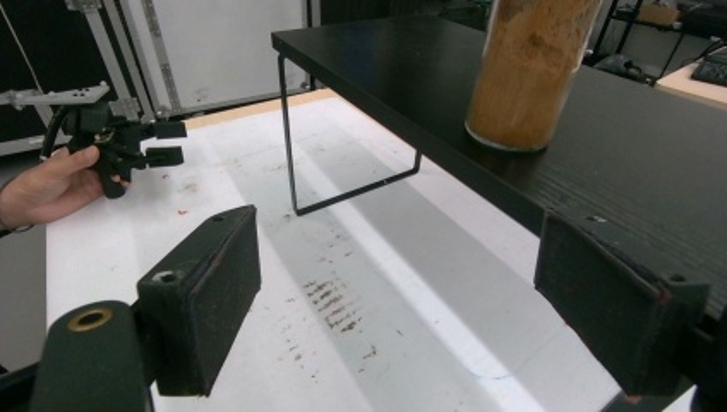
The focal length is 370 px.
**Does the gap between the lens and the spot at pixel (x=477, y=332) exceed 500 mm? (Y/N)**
N

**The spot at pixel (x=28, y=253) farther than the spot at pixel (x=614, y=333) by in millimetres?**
about 1232 mm

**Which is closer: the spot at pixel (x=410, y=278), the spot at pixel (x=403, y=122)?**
the spot at pixel (x=403, y=122)

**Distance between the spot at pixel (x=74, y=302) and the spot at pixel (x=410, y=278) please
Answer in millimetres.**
about 342 mm

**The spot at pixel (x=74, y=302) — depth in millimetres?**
about 370 mm

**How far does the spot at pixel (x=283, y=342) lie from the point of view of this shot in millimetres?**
about 341 mm

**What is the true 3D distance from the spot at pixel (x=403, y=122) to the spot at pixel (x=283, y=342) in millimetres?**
about 232 mm

